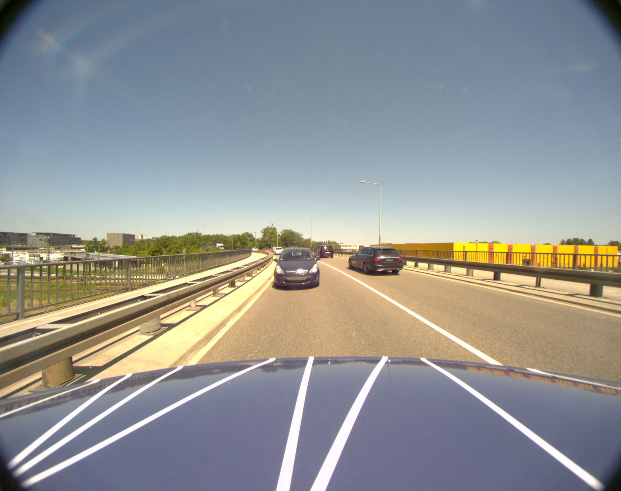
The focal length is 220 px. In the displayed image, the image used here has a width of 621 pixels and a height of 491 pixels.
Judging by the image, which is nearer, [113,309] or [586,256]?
[113,309]

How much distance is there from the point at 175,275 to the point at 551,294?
12.5 metres

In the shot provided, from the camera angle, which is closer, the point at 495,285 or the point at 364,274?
the point at 495,285

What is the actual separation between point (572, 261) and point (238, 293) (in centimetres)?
1197

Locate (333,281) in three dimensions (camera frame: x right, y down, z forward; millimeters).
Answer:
(976, 1515, 9972)

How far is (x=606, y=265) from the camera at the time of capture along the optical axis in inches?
279

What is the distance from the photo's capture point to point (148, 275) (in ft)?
23.8

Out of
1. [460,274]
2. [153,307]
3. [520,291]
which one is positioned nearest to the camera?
[153,307]

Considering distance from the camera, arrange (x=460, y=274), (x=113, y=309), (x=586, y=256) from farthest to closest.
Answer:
(x=460, y=274)
(x=586, y=256)
(x=113, y=309)

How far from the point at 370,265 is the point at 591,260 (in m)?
7.38

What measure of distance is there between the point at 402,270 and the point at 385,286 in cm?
176

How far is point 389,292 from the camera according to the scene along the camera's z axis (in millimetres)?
7390

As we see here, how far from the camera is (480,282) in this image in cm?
826

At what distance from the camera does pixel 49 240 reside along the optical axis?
191 ft

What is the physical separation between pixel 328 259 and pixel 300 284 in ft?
56.9

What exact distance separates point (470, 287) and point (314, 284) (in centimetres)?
557

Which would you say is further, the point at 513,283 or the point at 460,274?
the point at 460,274

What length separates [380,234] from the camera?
25.0 metres

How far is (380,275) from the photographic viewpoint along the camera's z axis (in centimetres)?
1126

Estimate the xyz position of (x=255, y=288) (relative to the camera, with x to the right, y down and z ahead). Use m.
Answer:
(-2.14, 1.55, 8.30)

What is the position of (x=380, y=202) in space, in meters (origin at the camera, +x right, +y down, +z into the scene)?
(7.91, -5.22, 24.99)

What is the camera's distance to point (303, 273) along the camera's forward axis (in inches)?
299

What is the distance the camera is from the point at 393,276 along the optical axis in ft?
35.7
